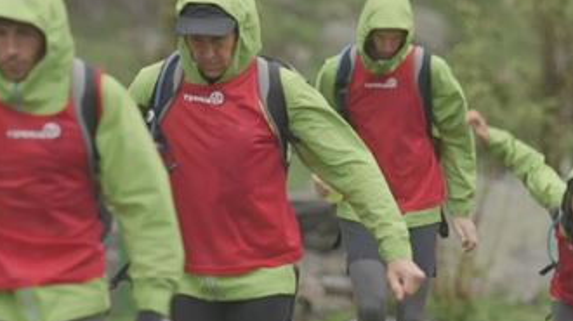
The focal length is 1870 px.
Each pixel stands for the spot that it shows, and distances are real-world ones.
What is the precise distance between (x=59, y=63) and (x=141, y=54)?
67.6ft

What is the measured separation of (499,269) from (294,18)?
1452cm

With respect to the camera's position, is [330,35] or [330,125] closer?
[330,125]

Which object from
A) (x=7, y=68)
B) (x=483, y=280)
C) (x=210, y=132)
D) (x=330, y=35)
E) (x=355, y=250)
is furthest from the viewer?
(x=330, y=35)

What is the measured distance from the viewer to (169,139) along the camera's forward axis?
7.72 meters

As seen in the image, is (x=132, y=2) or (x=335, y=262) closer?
(x=335, y=262)

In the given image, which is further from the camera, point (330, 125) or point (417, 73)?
point (417, 73)

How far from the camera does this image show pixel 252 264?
25.3 ft

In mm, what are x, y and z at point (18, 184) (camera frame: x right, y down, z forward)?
(-920, 84, 6450)

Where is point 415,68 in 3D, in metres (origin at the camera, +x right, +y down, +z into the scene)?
(0.73, -0.52, 10.61)

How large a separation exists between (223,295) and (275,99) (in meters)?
0.84

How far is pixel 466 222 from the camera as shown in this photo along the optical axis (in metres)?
10.6

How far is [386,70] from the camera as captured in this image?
10564mm

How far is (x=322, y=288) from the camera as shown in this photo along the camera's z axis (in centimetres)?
2073

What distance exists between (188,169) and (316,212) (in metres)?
14.8

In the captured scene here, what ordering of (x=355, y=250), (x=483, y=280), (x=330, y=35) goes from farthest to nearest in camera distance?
(x=330, y=35) > (x=483, y=280) > (x=355, y=250)

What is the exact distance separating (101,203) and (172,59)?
139 centimetres

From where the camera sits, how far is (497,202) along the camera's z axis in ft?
74.6

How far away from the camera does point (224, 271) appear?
7688mm

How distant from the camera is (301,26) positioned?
1364 inches

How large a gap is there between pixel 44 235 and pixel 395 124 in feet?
14.3

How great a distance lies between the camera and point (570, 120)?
84.6 feet

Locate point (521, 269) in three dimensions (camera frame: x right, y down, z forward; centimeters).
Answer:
(271, 126, 2155)
